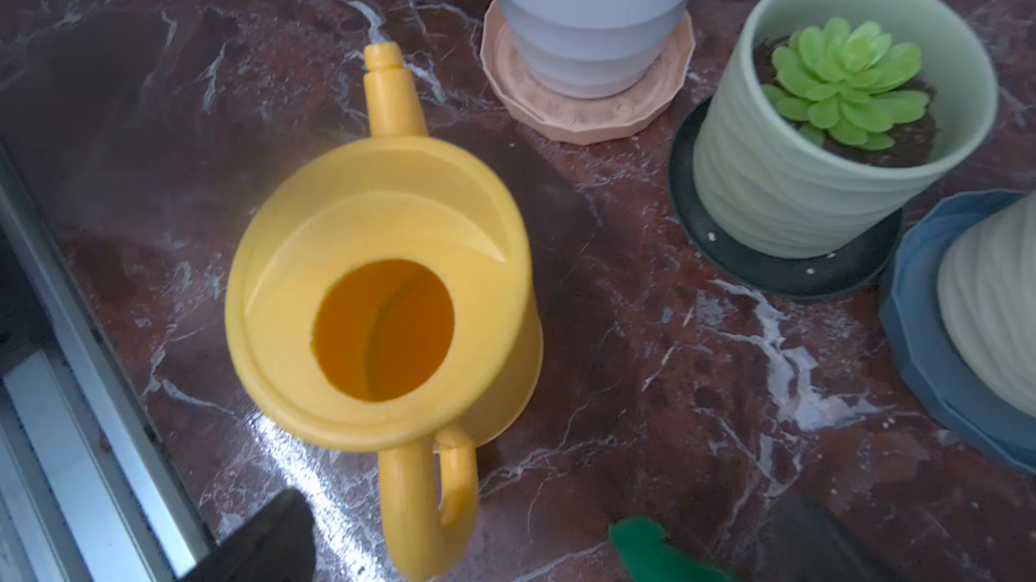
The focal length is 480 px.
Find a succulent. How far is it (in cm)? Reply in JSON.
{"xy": [840, 66], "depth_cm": 20.6}
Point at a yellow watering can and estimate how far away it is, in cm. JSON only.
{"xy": [409, 232], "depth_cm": 15.4}
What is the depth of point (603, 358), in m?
0.253
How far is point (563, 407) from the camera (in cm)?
24.5
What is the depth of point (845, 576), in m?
0.074
